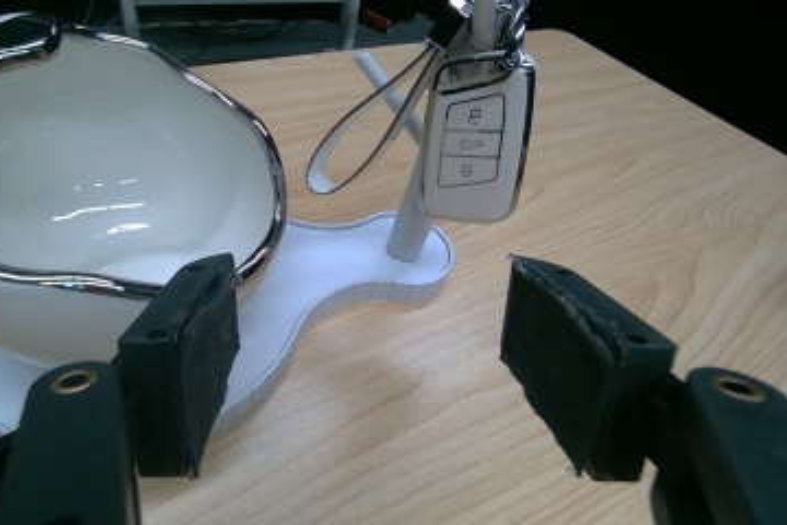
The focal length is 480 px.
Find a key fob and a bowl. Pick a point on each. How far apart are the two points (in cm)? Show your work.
Key fob: at (482, 92), depth ~ 17.1 cm
Bowl: at (81, 171), depth ~ 21.9 cm
Gap across the image ~ 17.1 cm
Depth gap = 21.9 - 17.1 = 4.8 cm
Total distance = sqrt(gap across the image**2 + depth gap**2) = sqrt(17.1**2 + 4.8**2) = 17.8 cm
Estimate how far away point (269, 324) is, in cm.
22.8
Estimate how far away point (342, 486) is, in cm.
19.5
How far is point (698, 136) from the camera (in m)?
0.44
